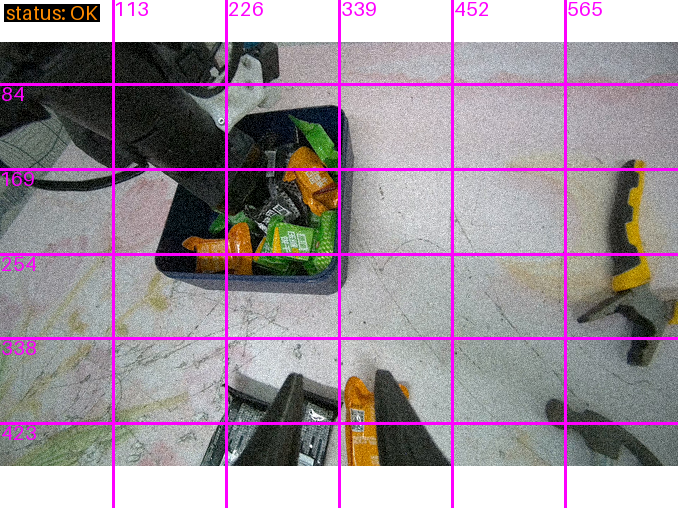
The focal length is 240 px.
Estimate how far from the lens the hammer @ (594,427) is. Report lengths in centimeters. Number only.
16.6
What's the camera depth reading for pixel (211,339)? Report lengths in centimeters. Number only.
25.6
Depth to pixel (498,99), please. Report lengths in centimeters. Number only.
29.5
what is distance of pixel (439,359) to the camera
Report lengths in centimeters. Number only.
21.1
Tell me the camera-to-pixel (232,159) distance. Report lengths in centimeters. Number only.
20.7
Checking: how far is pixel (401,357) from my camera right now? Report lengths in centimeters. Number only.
21.7
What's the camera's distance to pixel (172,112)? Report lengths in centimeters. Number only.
15.9
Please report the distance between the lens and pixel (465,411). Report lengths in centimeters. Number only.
19.5
